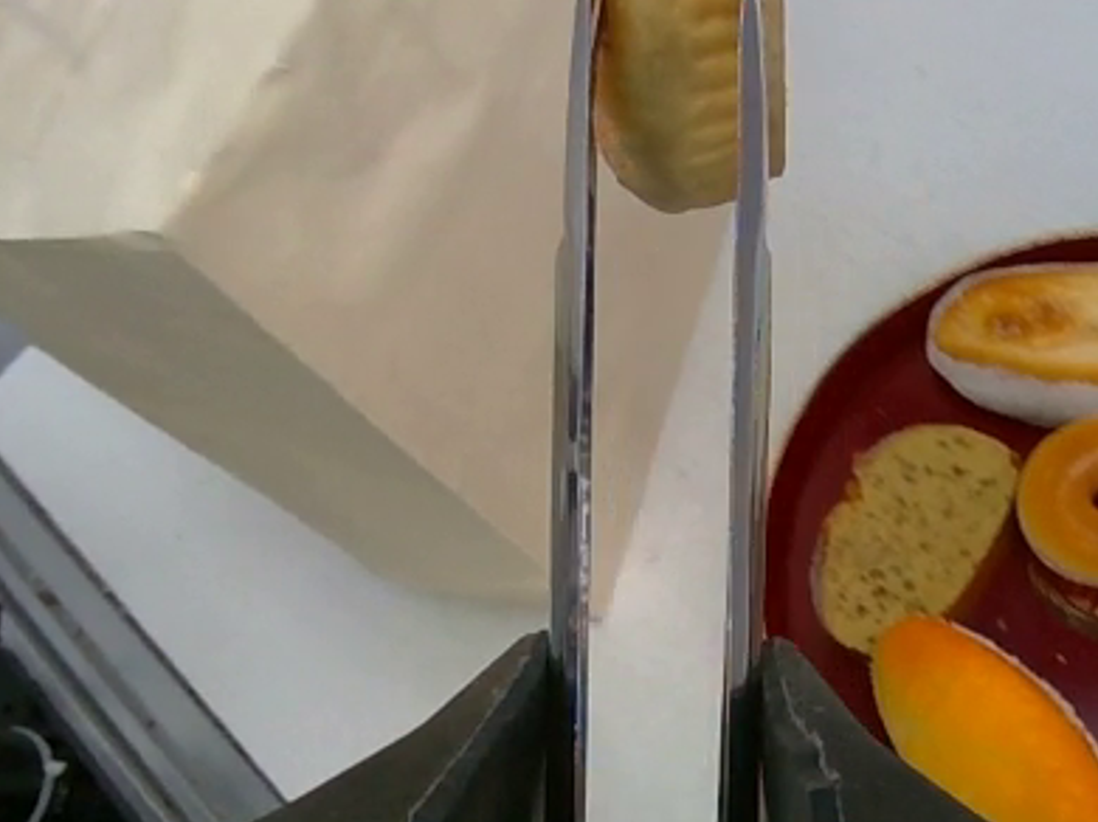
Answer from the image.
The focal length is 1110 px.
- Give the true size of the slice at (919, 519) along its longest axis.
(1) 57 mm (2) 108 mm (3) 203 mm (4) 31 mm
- (2) 108 mm
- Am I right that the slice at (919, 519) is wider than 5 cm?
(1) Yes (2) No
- (1) Yes
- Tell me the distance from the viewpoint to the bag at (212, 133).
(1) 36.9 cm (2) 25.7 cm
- (2) 25.7 cm
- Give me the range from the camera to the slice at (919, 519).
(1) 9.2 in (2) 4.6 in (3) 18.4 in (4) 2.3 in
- (3) 18.4 in
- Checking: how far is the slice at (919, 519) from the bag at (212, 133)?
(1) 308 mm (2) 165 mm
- (1) 308 mm
